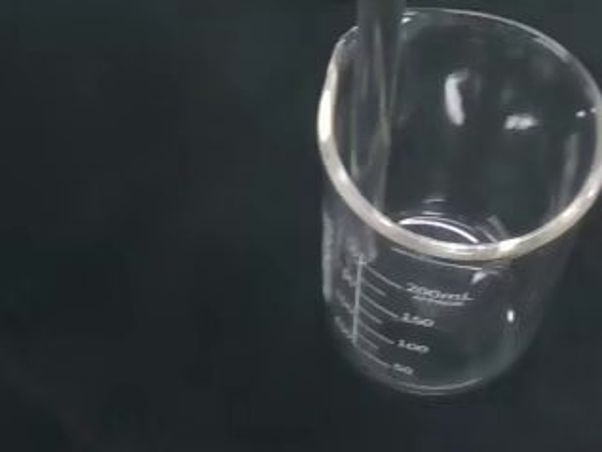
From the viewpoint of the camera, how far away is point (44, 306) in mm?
354

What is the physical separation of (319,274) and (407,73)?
0.085 meters

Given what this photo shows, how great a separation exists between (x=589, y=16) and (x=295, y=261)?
0.141 metres

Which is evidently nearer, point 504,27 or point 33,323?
point 504,27

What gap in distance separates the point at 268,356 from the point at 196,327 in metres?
0.024

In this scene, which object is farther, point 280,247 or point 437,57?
point 280,247

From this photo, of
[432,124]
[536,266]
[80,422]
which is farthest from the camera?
[80,422]

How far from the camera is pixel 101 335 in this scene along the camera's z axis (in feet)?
1.146

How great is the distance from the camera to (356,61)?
28.6 centimetres

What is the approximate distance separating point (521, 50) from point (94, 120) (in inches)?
6.31

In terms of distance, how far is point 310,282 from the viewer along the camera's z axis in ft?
1.172

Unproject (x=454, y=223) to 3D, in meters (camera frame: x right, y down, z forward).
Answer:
(0.046, -0.001, 0.350)

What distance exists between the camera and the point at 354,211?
26.1cm

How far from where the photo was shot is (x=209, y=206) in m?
0.370

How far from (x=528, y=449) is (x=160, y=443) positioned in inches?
4.08

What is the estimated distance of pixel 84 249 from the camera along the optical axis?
36.3 cm

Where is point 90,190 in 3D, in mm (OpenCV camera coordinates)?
(-68, -11, 373)

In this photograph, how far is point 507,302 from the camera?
287 mm

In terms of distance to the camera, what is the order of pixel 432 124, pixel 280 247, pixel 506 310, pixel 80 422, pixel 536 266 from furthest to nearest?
pixel 280 247, pixel 80 422, pixel 432 124, pixel 506 310, pixel 536 266

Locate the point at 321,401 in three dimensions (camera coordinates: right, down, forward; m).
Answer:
(0.006, 0.051, 0.340)

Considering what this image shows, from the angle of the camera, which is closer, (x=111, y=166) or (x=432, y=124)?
(x=432, y=124)

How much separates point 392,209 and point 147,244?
7.8 centimetres

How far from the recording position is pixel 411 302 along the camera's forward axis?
0.285 metres
